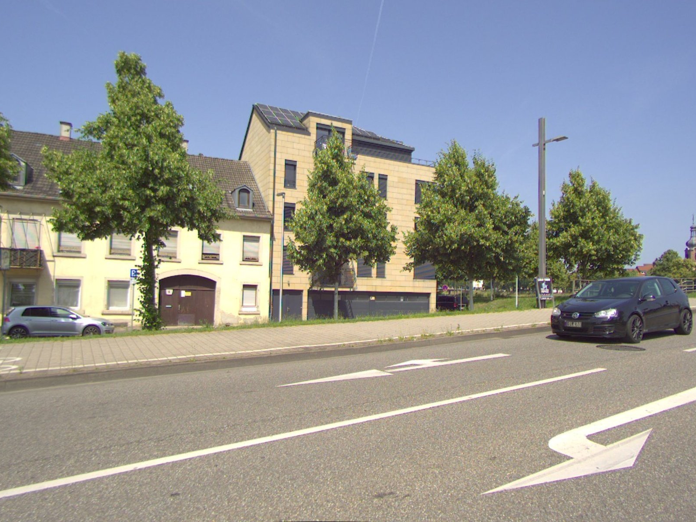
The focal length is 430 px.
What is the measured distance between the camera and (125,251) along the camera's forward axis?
22.9m

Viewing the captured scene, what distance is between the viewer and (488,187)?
19074 mm

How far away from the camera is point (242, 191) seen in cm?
2763

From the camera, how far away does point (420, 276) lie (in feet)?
105

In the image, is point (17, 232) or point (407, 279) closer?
point (17, 232)

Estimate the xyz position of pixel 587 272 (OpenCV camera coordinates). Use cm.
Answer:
(1339, 60, 2480)

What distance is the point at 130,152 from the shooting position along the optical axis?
12.3m

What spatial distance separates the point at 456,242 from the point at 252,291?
43.3 ft

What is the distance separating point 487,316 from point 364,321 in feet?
14.5

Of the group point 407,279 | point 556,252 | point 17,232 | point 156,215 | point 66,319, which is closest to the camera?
point 156,215

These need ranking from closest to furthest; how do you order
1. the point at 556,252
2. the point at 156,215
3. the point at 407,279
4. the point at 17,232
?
1. the point at 156,215
2. the point at 17,232
3. the point at 556,252
4. the point at 407,279

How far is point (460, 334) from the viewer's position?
10784mm

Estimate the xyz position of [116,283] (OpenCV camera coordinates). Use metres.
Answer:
(-12.66, 1.17, 22.78)

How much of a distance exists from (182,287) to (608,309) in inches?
827

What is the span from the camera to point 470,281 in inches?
818

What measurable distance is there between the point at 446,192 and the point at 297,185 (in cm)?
1075

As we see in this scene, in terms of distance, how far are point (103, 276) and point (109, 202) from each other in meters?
11.4

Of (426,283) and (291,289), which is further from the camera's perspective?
(426,283)

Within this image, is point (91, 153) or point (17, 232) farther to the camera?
point (17, 232)

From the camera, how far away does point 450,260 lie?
2098 cm

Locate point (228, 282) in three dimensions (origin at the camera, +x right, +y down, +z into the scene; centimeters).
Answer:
(-717, 125, 2527)

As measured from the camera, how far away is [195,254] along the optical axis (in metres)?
24.4

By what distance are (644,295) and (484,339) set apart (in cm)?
397
